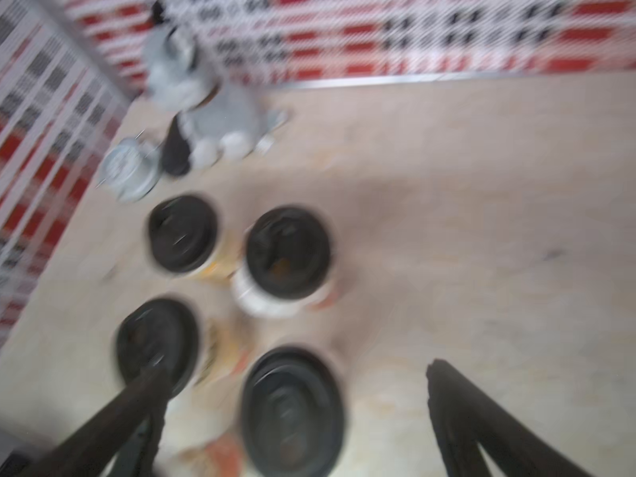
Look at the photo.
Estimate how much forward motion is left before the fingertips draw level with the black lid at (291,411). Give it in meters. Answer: Approx. 0.060 m
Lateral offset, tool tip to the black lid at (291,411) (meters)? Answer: 0.004 m left
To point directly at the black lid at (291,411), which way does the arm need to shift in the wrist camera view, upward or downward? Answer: Down
